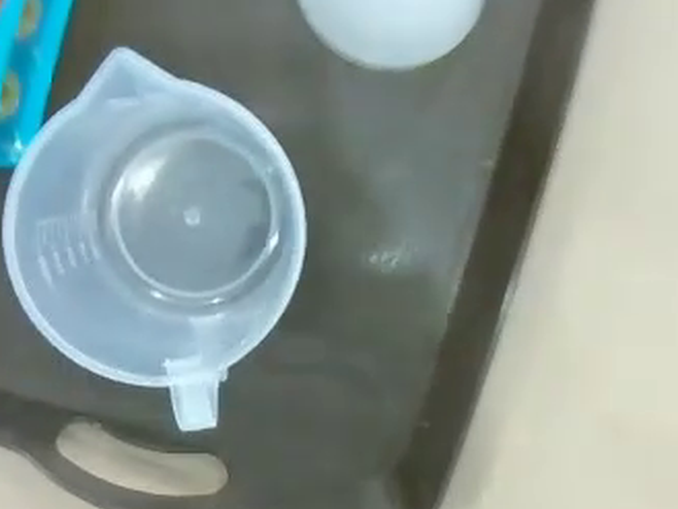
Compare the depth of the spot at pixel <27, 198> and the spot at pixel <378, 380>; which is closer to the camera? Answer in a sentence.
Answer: The spot at pixel <27, 198> is closer.
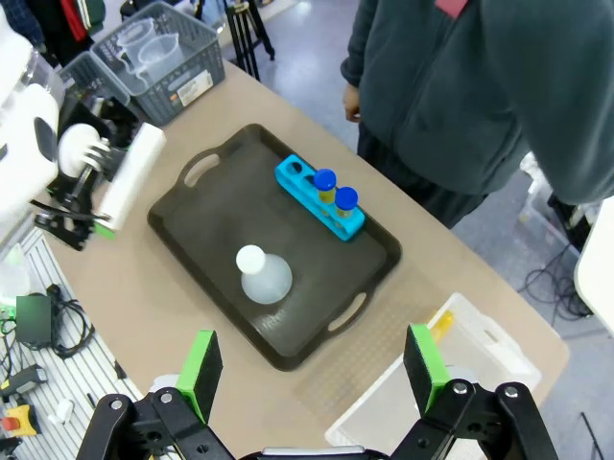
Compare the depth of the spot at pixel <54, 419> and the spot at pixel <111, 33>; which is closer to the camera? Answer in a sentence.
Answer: The spot at pixel <54, 419> is closer.
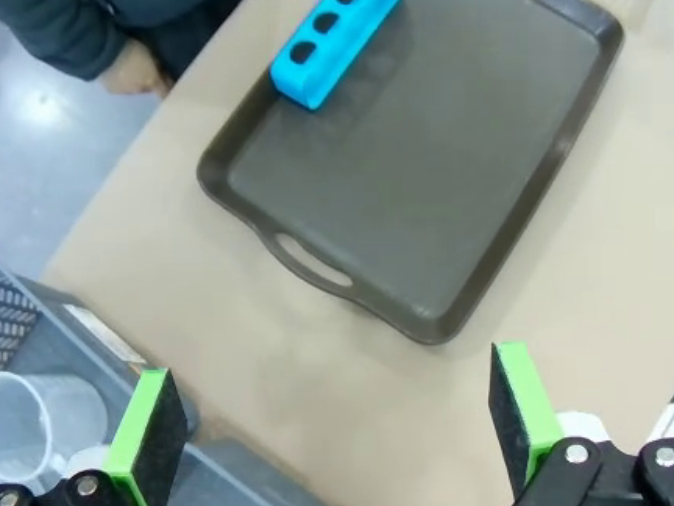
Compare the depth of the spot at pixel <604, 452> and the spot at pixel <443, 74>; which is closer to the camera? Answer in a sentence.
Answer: The spot at pixel <604, 452> is closer.
